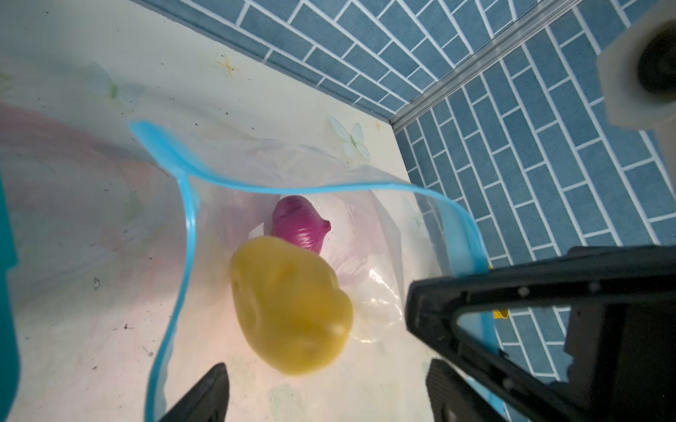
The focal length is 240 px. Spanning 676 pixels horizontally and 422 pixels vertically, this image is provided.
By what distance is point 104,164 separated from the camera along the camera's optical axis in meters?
0.200

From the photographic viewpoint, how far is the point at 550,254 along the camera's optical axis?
1.729 feet

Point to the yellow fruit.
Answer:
(291, 305)

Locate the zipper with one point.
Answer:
[291, 191]

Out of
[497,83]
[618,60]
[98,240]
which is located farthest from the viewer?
[497,83]

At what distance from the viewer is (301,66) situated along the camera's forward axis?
0.468 m

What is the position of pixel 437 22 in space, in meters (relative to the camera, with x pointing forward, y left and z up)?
(0.483, -0.181, 0.320)

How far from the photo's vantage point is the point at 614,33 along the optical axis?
1.574ft

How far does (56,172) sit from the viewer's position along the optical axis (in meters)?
0.178

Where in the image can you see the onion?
(298, 225)

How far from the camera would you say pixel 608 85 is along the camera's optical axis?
3.70 inches

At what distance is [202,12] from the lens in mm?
338

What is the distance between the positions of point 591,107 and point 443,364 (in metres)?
0.641

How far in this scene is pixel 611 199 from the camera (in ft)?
1.558

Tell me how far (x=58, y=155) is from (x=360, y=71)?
488mm

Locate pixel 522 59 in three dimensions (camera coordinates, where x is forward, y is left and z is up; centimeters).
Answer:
(56.5, -39.1, 29.8)

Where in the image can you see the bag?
(385, 294)

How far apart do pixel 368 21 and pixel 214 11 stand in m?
0.237

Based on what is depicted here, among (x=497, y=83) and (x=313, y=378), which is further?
(x=497, y=83)

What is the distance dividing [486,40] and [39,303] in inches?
30.57

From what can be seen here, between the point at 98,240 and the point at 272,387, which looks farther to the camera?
the point at 272,387
